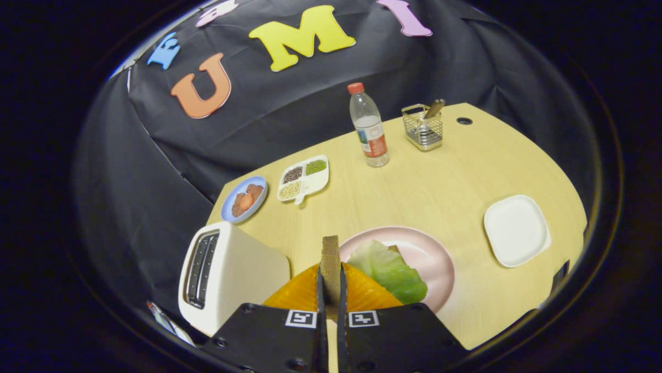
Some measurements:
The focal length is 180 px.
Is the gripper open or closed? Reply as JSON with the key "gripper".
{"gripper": "closed"}
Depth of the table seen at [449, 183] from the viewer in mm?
316 mm
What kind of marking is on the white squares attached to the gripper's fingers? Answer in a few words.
Black-and-white square marker patterns
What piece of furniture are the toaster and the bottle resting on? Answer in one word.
Table
